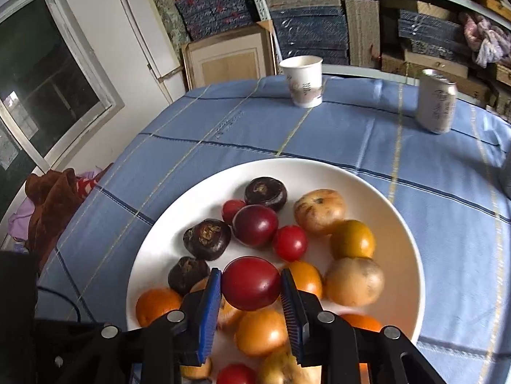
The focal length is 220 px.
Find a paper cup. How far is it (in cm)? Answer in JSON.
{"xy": [303, 81], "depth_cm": 30.9}
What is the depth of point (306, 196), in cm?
19.3
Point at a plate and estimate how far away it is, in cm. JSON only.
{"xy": [407, 254], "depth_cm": 14.1}
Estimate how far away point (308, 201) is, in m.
0.186
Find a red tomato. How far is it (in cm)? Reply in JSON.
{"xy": [250, 283], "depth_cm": 10.9}
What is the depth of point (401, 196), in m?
0.206
